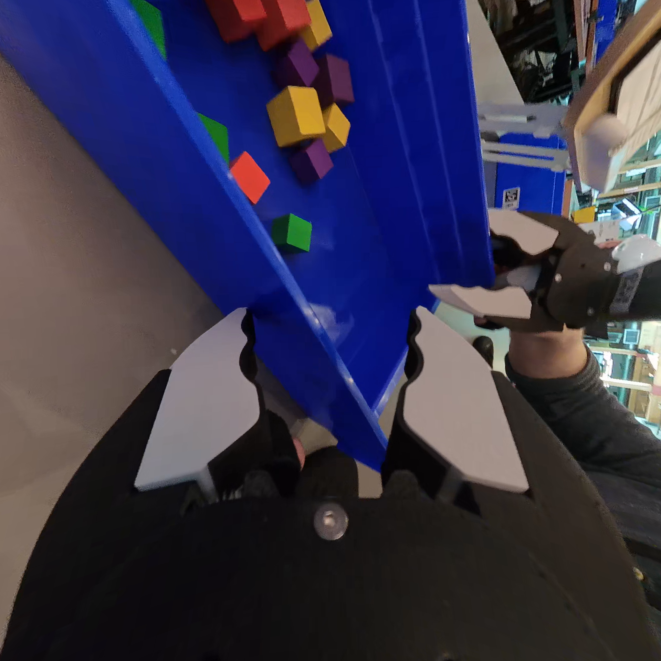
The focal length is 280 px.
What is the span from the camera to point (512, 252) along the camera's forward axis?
259 mm

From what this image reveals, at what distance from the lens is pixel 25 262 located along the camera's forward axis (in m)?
0.115

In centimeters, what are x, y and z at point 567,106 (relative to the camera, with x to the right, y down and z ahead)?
(19.4, -18.3, 22.7)

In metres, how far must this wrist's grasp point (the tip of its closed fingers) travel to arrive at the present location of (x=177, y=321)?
0.090

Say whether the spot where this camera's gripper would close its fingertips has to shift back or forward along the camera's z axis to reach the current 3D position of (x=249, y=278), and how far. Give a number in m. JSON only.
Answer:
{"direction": "back", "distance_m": 0.030}

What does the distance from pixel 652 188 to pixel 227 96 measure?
295.05 inches

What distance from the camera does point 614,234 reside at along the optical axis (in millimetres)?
1629

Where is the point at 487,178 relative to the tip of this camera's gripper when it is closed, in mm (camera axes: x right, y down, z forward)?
(313, -294, 412)

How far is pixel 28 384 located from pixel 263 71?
0.715 ft

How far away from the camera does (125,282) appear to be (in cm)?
14.0

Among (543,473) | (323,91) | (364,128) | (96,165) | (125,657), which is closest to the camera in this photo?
(125,657)

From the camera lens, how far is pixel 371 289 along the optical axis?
0.292 metres

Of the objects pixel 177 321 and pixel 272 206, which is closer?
pixel 177 321

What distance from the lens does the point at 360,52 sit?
197 mm

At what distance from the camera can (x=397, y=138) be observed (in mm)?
225

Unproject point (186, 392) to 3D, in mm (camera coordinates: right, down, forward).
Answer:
(-41, 18, 79)

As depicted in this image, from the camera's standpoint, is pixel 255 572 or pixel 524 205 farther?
pixel 524 205

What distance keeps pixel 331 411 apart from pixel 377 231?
0.657ft

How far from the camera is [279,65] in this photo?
0.178m

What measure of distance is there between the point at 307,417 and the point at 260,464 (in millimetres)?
171

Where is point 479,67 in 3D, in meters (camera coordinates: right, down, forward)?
(0.253, -0.447, 0.471)

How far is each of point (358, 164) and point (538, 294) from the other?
20.1cm

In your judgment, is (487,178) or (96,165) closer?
(96,165)

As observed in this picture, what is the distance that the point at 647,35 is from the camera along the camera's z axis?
14.3 cm

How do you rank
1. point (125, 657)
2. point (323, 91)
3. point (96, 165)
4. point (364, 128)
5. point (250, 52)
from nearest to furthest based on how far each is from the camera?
point (125, 657), point (96, 165), point (250, 52), point (323, 91), point (364, 128)

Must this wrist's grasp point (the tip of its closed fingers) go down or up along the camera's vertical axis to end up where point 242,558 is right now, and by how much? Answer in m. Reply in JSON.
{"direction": "down", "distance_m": 0.047}

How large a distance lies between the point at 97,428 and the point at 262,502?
0.440ft
